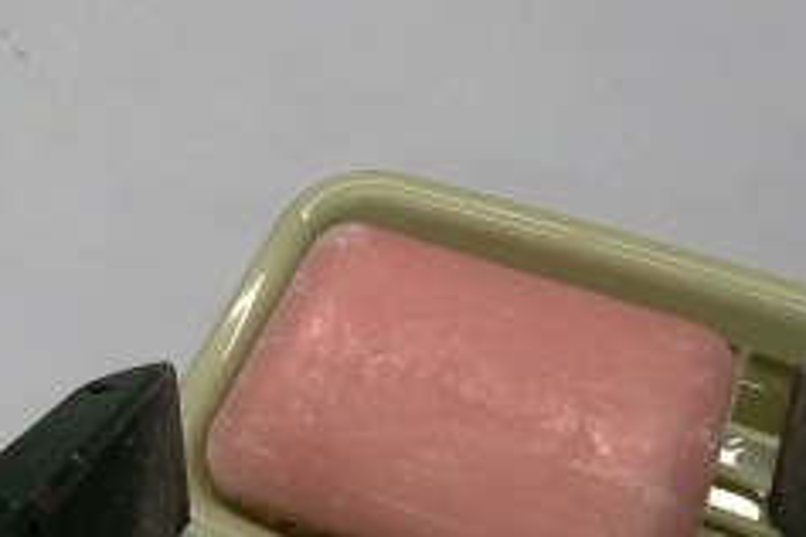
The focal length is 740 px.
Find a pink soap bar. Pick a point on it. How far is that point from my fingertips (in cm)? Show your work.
Where the fingertips would meet: at (475, 420), depth ≈ 11.2 cm
Pink soap bar: at (471, 419), depth ≈ 11.5 cm
Ahead = object depth − fingertip depth = 11.5 − 11.2 = 0.3 cm
Right of the fingertips ≈ 0.0 cm
Down from the fingertips ≈ 0.0 cm
Straight-line distance = √(ahead² + right² + down²) = √(0.3² + 0.0² + 0.0²) = 0.3 cm
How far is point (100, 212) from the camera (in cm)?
20.1
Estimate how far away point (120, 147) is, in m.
0.210
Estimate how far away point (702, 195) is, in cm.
18.5
